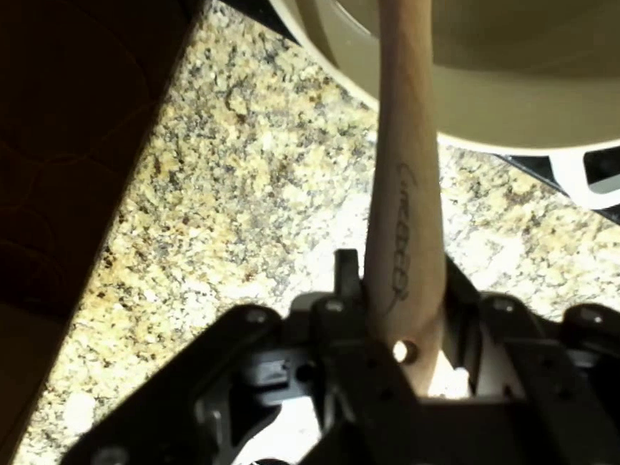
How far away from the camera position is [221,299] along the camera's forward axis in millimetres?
471

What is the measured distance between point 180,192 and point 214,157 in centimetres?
4.2

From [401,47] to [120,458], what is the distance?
0.13 meters

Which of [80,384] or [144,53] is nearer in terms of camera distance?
[80,384]

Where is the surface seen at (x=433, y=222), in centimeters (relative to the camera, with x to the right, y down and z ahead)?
(3.4, -0.3, 14.4)

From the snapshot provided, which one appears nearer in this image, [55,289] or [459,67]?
[459,67]

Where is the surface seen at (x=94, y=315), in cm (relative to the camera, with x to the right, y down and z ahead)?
(-20.1, 7.7, 48.2)

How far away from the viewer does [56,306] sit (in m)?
1.53

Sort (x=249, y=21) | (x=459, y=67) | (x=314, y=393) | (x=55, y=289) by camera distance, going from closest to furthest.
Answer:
(x=314, y=393) < (x=459, y=67) < (x=249, y=21) < (x=55, y=289)

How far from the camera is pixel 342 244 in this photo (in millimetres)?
440

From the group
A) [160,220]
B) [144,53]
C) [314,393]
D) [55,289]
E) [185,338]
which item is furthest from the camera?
[55,289]

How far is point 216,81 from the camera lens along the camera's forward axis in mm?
371

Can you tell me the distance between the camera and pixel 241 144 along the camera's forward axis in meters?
0.40

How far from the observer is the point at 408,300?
137 mm

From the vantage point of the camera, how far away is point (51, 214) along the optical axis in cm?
137.5

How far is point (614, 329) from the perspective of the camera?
0.12m

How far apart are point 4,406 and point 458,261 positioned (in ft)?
3.90

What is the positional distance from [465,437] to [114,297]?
1.426ft

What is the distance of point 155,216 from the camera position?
0.43m

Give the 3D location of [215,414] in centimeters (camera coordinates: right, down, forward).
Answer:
(-1.8, 3.4, 9.7)

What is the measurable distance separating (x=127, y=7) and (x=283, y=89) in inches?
36.11

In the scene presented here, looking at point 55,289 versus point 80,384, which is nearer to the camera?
point 80,384

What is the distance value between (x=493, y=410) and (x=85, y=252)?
1.48 m
